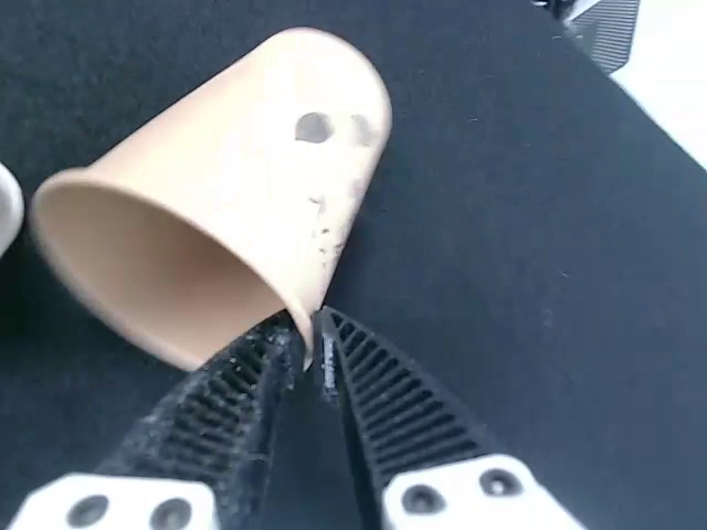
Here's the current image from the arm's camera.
Prompt: Compare the depth of the point at (628, 166) and the point at (333, 424). Which is farther?
Response: The point at (628, 166)

Prompt: Assess if the point at (188, 435) is at a larger distance from the camera than the point at (482, 16).
Response: No

Prompt: Less than 30 cm from the camera: is that where the point at (97, 36) is?
Response: Yes

Prompt: What's the range from the camera to the point at (568, 195)? Round it.
Response: 26 cm

Prompt: How far back from the lens is the point at (60, 315)? Round it.
Response: 15 cm

Prompt: Q: distance between the point at (482, 16) and the point at (60, 315)? Round it.
Response: 24 cm

Prompt: I'm wondering how far the point at (97, 36) is from the point at (188, 435). Round it.
Response: 15 cm

